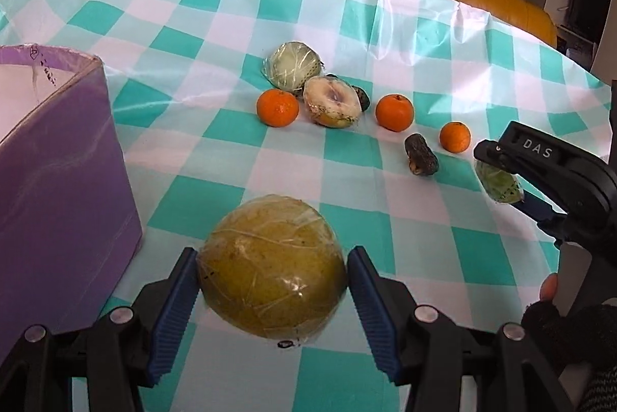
For the wrapped green fruit seen at x=294, y=66 versus the yellow seat seen at x=507, y=8, the deeper object is the yellow seat.
The span of the yellow-green wrapped fruit seen at x=271, y=279 from edge to edge is 0.05 meters.
When the wrapped cut fruit seen at x=332, y=100 and the yellow-green wrapped fruit seen at x=271, y=279 are compared by distance to the camera, the closer is the yellow-green wrapped fruit.
